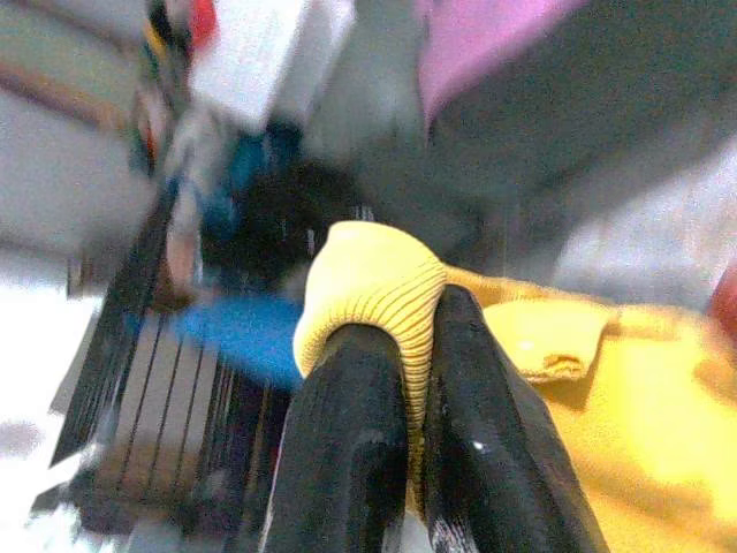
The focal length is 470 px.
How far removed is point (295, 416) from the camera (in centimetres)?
6.5

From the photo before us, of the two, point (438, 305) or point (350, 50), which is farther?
point (350, 50)

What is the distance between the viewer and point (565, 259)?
1.022 m

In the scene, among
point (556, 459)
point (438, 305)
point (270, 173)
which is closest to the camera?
point (556, 459)

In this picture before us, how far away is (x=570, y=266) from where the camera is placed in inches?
39.57

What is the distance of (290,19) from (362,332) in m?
1.059

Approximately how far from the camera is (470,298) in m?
0.083

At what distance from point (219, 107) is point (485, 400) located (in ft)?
3.745

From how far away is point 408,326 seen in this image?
2.92 inches

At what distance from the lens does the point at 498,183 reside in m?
0.955

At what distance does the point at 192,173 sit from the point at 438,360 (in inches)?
35.95

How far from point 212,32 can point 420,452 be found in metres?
1.123

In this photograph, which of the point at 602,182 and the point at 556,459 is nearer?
the point at 556,459

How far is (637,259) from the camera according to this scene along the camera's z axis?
34.72 inches

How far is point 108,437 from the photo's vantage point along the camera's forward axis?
24.49 inches

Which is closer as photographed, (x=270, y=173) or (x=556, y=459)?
(x=556, y=459)

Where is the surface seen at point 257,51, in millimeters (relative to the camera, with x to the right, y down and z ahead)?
(-243, -479, 1006)

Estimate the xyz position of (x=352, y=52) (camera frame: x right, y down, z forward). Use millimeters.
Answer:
(-39, -488, 1031)

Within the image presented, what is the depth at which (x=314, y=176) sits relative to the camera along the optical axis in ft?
2.756

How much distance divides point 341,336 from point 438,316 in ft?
0.057

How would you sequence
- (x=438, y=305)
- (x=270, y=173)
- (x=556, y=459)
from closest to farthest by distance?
(x=556, y=459) → (x=438, y=305) → (x=270, y=173)

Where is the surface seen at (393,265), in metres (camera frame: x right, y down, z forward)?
(0.004, -0.001, 0.082)

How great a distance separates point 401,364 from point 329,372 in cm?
1.2
